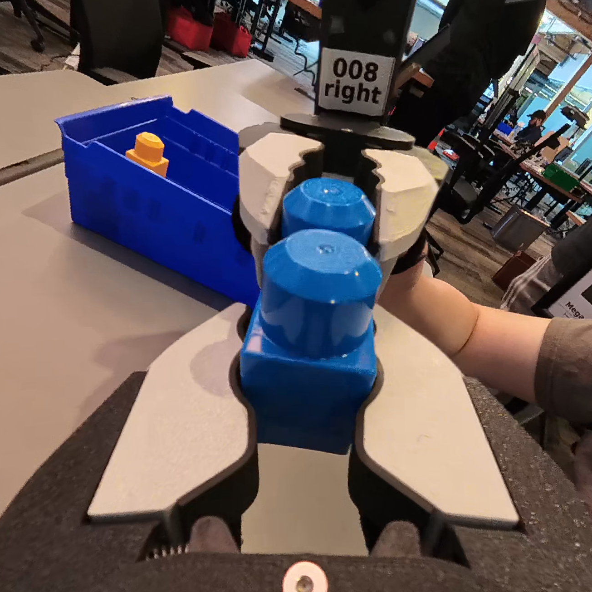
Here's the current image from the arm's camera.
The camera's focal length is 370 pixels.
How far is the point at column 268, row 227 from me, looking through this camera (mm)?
The point at column 268, row 227 sits about 109 millimeters away.
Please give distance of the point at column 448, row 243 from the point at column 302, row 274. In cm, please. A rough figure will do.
Roughly 356 centimeters.
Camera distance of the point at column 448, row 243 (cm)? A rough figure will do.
About 331 centimeters from the camera.
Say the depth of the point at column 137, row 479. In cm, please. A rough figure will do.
Roughly 7 centimeters from the viewpoint.
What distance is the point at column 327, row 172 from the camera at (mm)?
Roughly 197 millimeters.
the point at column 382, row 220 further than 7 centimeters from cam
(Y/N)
Y
